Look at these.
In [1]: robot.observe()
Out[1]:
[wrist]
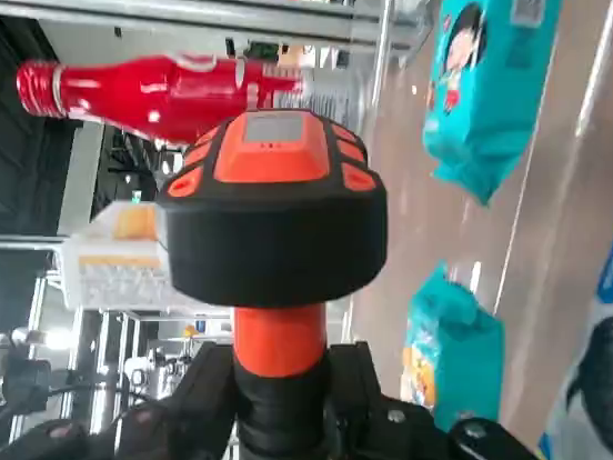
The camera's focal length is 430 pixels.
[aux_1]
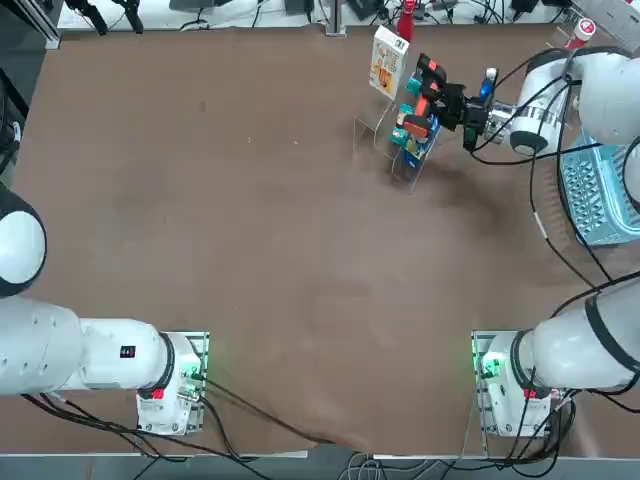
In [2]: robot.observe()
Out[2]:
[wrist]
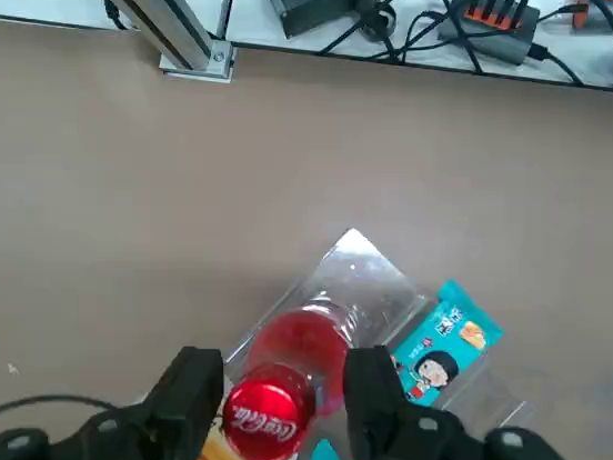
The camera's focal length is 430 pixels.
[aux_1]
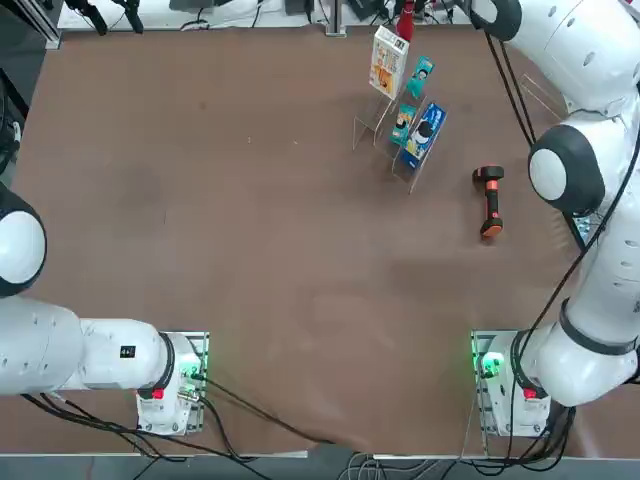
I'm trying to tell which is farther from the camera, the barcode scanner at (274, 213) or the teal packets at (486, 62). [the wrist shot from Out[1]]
teal packets
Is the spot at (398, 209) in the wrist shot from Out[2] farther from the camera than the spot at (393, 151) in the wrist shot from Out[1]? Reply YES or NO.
NO.
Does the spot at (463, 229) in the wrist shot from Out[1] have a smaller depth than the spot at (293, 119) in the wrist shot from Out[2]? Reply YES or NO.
YES.
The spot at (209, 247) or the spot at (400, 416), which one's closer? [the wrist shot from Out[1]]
spot at (209, 247)
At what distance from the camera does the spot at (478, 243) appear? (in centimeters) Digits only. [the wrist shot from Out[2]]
45.1
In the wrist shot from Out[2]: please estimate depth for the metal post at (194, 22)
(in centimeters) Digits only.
44.2
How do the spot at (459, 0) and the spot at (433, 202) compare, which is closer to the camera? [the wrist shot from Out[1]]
spot at (459, 0)
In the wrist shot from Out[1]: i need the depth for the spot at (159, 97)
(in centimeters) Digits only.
23.2
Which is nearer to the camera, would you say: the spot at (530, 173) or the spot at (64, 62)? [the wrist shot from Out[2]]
spot at (530, 173)
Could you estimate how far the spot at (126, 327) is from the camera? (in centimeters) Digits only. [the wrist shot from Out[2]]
49.1
